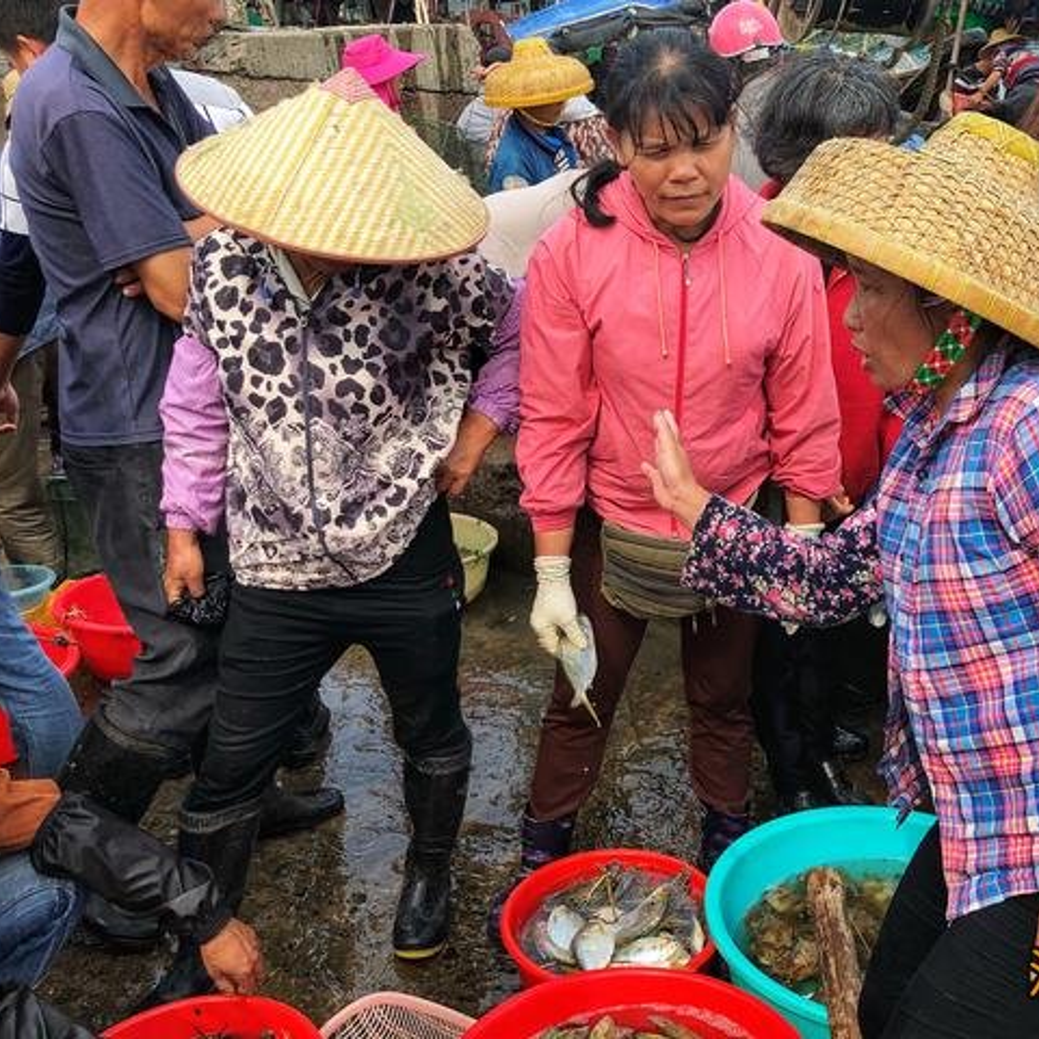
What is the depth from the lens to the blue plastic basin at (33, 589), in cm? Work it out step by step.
Edges: (4, 578), (58, 578)
Physical span across the line of sight ≈ 22.0 cm
Apparent span = 58 − 4 = 54 px
Focal length ≈ 1130 px
Distance = focal length × physical span / apparent span = 1130 × 22.0 / 54 = 460.4 cm
